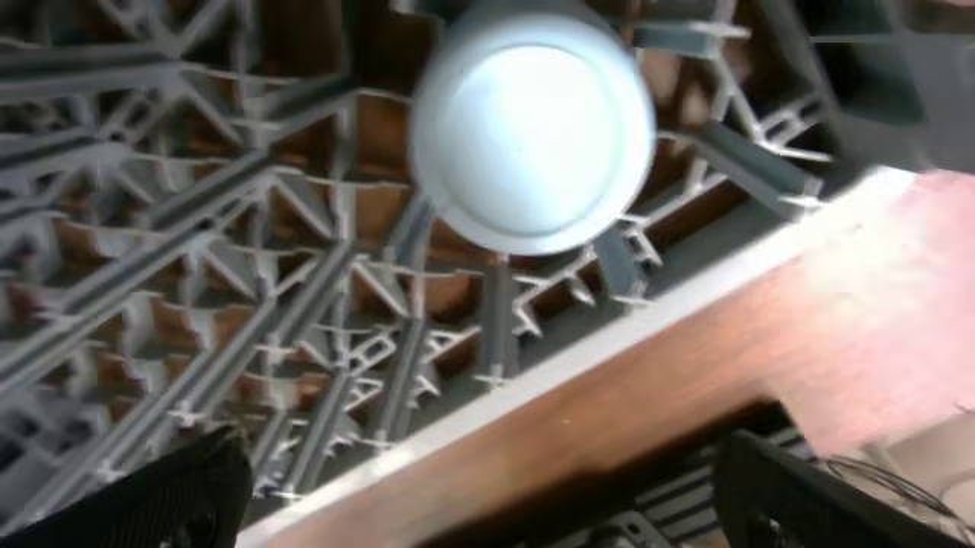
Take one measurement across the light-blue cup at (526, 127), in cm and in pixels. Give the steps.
Actual size ~ 5.8 cm
Edge pixels: (410, 127), (655, 127)
Apparent size = 655 - 410 = 245 px
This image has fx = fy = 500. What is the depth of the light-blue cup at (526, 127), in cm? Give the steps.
Depth = focal length * actual size / apparent size = 500 * 5.8 / 245 = 11.8 cm
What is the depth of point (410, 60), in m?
0.204
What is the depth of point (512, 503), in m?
0.335
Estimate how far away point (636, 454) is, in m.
0.309
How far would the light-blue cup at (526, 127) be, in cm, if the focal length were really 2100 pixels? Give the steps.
Depth = focal length * actual size / apparent size = 2100 * 5.8 / 245 = 49.7 cm
